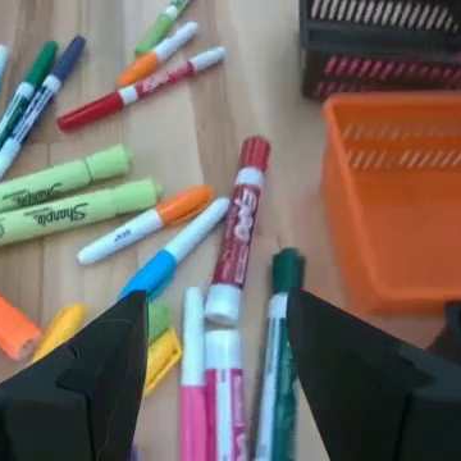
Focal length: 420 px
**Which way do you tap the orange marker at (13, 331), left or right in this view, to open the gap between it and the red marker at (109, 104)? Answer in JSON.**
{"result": "left"}

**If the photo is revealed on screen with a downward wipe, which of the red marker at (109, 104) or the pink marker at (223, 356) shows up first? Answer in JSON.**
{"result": "the red marker"}

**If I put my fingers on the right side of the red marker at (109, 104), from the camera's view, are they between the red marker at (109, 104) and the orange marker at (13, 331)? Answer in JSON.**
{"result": "no"}

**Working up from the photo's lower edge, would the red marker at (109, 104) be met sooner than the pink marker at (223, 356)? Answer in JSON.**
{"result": "no"}

